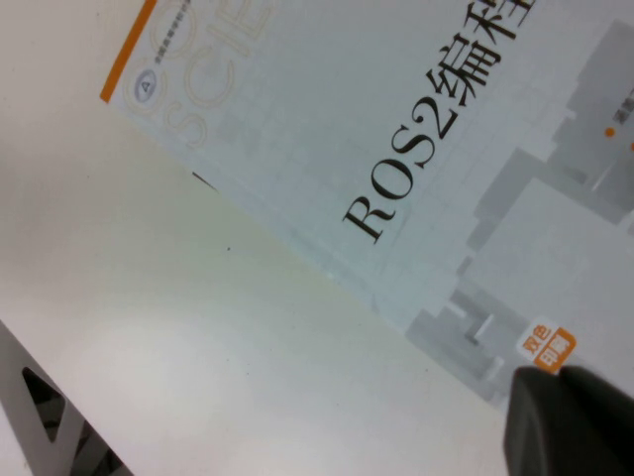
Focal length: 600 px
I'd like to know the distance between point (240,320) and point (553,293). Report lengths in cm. ~14 centimetres
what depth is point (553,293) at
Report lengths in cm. ~19 centimetres
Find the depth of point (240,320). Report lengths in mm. ~278 millimetres
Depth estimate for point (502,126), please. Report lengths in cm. ~20 centimetres
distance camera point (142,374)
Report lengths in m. ~0.30 metres
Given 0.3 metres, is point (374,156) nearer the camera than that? yes
